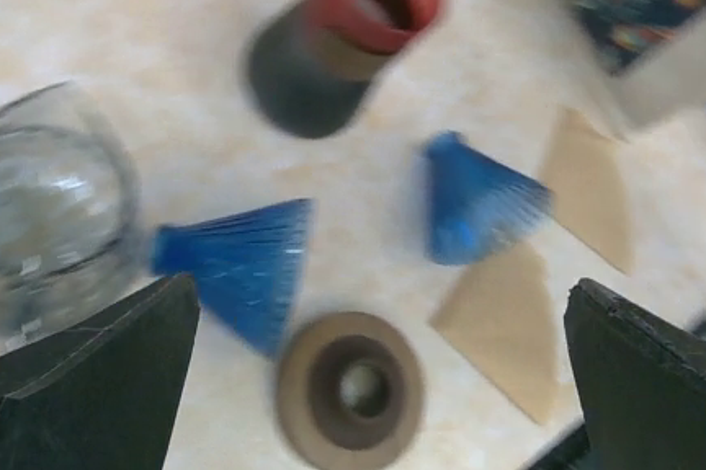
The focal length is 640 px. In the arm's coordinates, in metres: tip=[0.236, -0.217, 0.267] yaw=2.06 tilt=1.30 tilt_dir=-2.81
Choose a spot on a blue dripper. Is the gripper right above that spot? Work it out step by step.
Blue dripper: pixel (486, 204)
Where the gripper would land: (167, 398)
Offset right in the picture ~ 0.187 m
Offset up in the picture ~ 0.132 m
Picture right, in the arm's axes = (cos(yaw), sin(yaw)) = (cos(2.06), sin(2.06)) = (-0.470, 0.883)
Picture up, in the arm's axes = (-sin(yaw), cos(yaw)) = (-0.883, -0.470)
Move = offset right * picture right + offset up * picture up = 0.187 * (-0.470, 0.883) + 0.132 * (-0.883, -0.470) = (-0.204, 0.103) m
Target = tip + move = (0.236, -0.217) + (-0.204, 0.103) = (0.032, -0.114) m
Distance to move = sqrt((-0.204)**2 + 0.103**2) = 0.229 m
Lined up (within 0.02 m)? 0.229 >= 0.02, so no
